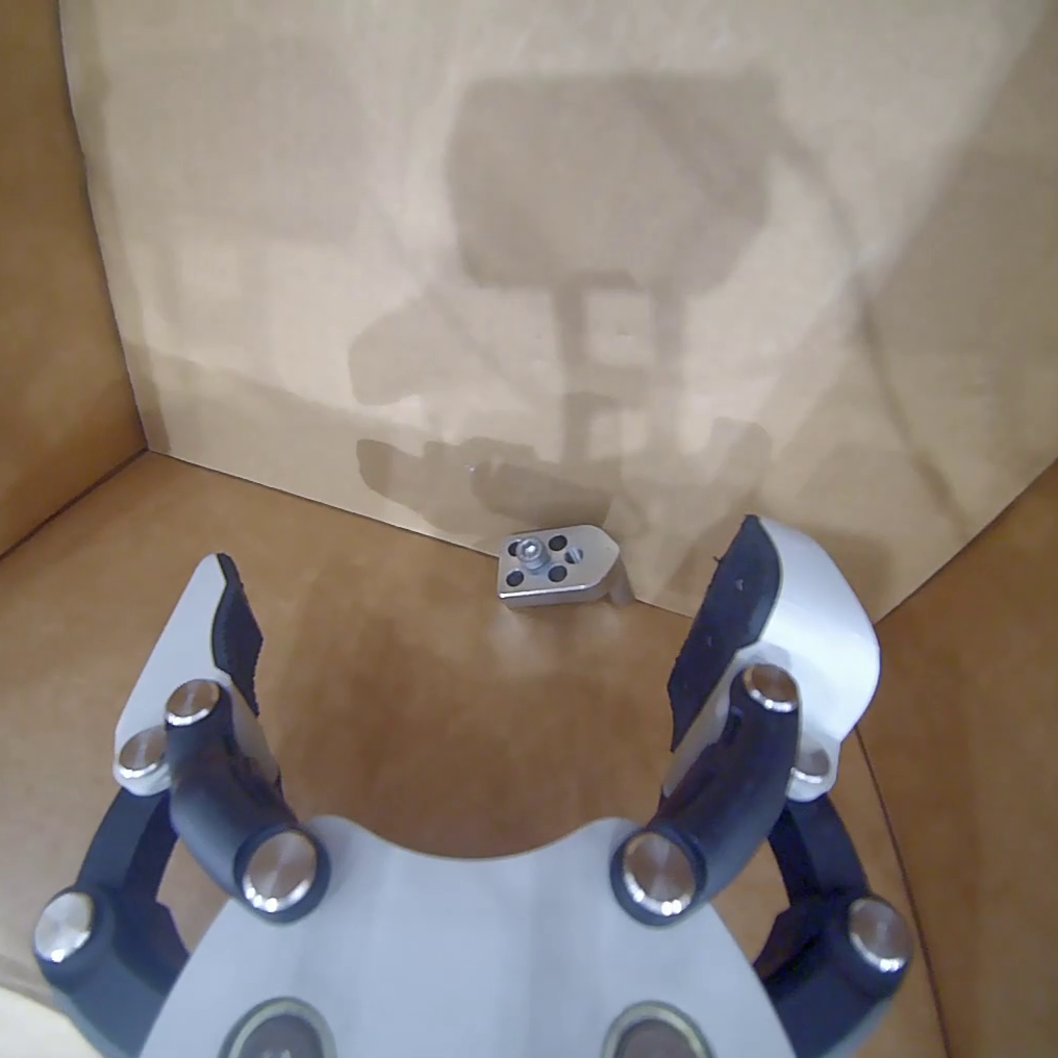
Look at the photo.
width (the small metal bracket) (inches): 1.0
true length of the small metal bracket (inches): 1.7
the small metal bracket depth (from camera) (inches): 6.6
